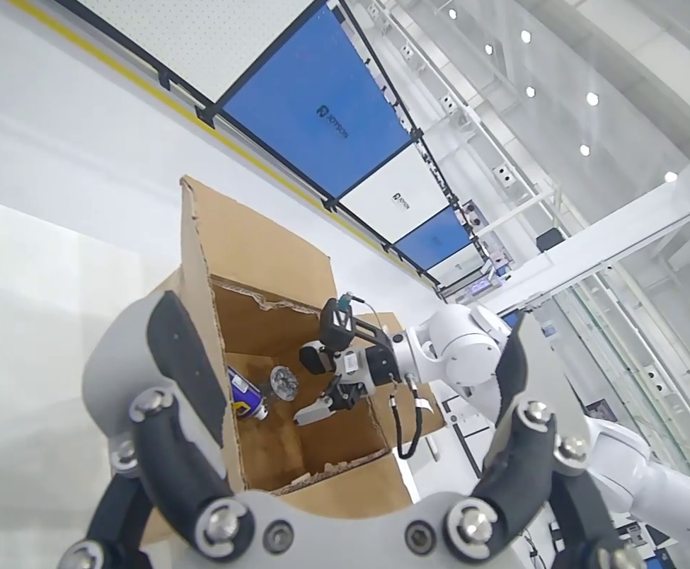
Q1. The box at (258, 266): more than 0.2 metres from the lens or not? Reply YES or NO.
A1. YES

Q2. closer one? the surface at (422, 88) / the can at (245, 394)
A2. The can at (245, 394) is in front.

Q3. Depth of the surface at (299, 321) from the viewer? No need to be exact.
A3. That's 0.5 metres.

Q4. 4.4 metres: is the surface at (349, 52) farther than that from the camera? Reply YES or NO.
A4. NO

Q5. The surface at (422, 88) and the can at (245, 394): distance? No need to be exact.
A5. 7.1 metres

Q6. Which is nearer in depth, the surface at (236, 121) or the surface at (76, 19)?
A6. The surface at (76, 19) sits closer.

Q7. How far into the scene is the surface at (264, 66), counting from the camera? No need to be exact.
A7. I'd say 2.2 metres.

